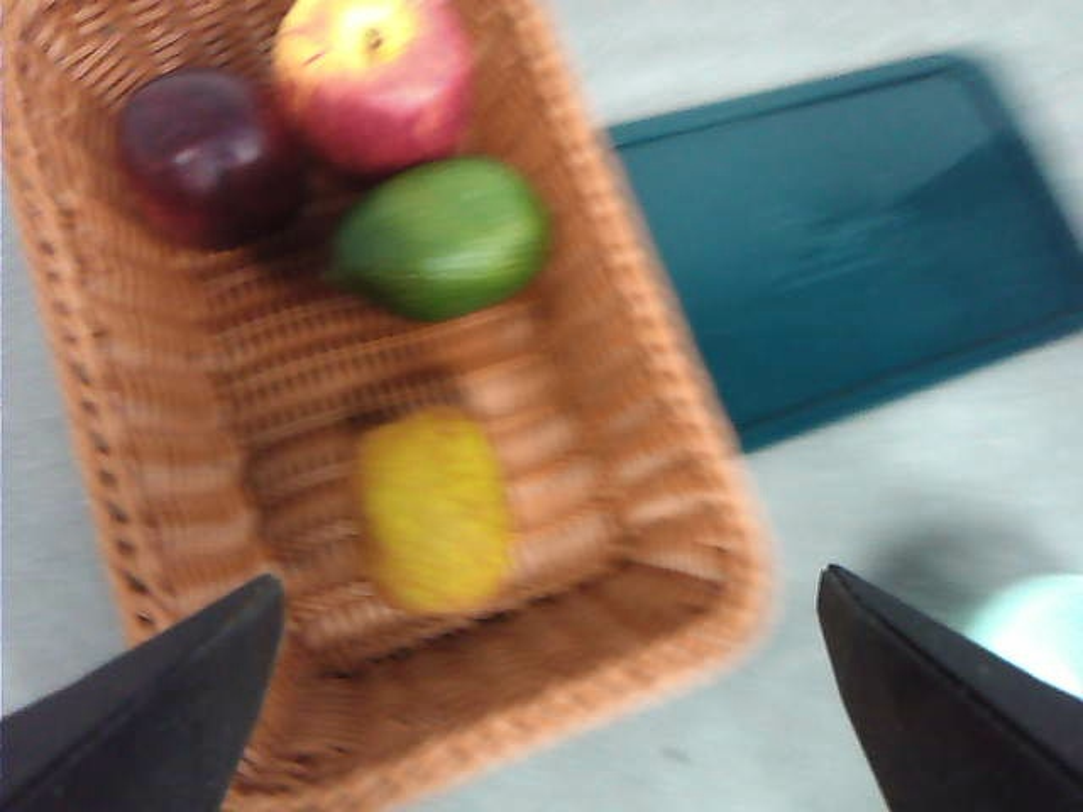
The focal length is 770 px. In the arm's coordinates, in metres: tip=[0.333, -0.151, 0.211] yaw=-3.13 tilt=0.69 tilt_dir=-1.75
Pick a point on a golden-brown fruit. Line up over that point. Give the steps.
Golden-brown fruit: pixel (435, 508)
Going straight down, the gripper lands at: (487, 631)
Offset right in the picture ≈ -0.021 m
Offset up in the picture ≈ 0.036 m
Picture right, in the arm's axes = (cos(yaw), sin(yaw)) = (cos(-3.13), sin(-3.13)) = (-1.000, -0.012)
Picture up, in the arm's axes = (-sin(yaw), cos(yaw)) = (0.012, -1.000)
Move = offset right * picture right + offset up * picture up = -0.021 * (-1.000, -0.012) + 0.036 * (0.012, -1.000) = (0.021, -0.036) m
Goal = tip + move = (0.333, -0.151) + (0.021, -0.036) = (0.354, -0.187) m
Distance to move = sqrt(0.021^2 + (-0.036)^2) = 0.042 m
Lined up to begin with (within 0.02 m)? 0.042 >= 0.02, so no
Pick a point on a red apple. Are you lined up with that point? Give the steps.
Red apple: pixel (376, 78)
Going straight down, the gripper lands at: (487, 631)
Offset right in the picture ≈ -0.047 m
Offset up in the picture ≈ 0.179 m
Picture right, in the arm's axes = (cos(yaw), sin(yaw)) = (cos(-3.13), sin(-3.13)) = (-1.000, -0.012)
Picture up, in the arm's axes = (-sin(yaw), cos(yaw)) = (0.012, -1.000)
Move = offset right * picture right + offset up * picture up = -0.047 * (-1.000, -0.012) + 0.179 * (0.012, -1.000) = (0.049, -0.178) m
Goal = tip + move = (0.333, -0.151) + (0.049, -0.178) = (0.382, -0.329) m
Distance to move = sqrt(0.049^2 + (-0.178)^2) = 0.185 m
Lined up (within 0.02 m)? 0.185 >= 0.02, so no
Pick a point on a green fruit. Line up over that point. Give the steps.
Green fruit: pixel (442, 237)
Going straight down, the gripper lands at: (487, 631)
Offset right in the picture ≈ -0.022 m
Offset up in the picture ≈ 0.131 m
Picture right, in the arm's axes = (cos(yaw), sin(yaw)) = (cos(-3.13), sin(-3.13)) = (-1.000, -0.012)
Picture up, in the arm's axes = (-sin(yaw), cos(yaw)) = (0.012, -1.000)
Move = offset right * picture right + offset up * picture up = -0.022 * (-1.000, -0.012) + 0.131 * (0.012, -1.000) = (0.024, -0.131) m
Goal = tip + move = (0.333, -0.151) + (0.024, -0.131) = (0.357, -0.282) m
Distance to move = sqrt(0.024^2 + (-0.131)^2) = 0.133 m
Lined up to begin with (within 0.02 m)? 0.133 >= 0.02, so no
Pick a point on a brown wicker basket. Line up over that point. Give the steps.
Brown wicker basket: pixel (68, 337)
Going straight down, the gripper lands at: (487, 631)
Offset right in the picture ≈ -0.137 m
Offset up in the picture ≈ 0.087 m
Picture right, in the arm's axes = (cos(yaw), sin(yaw)) = (cos(-3.13), sin(-3.13)) = (-1.000, -0.012)
Picture up, in the arm's axes = (-sin(yaw), cos(yaw)) = (0.012, -1.000)
Move = offset right * picture right + offset up * picture up = -0.137 * (-1.000, -0.012) + 0.087 * (0.012, -1.000) = (0.138, -0.085) m
Goal = tip + move = (0.333, -0.151) + (0.138, -0.085) = (0.471, -0.236) m
Distance to move = sqrt(0.138^2 + (-0.085)^2) = 0.162 m
Lined up to begin with (within 0.02 m)? 0.162 >= 0.02, so no
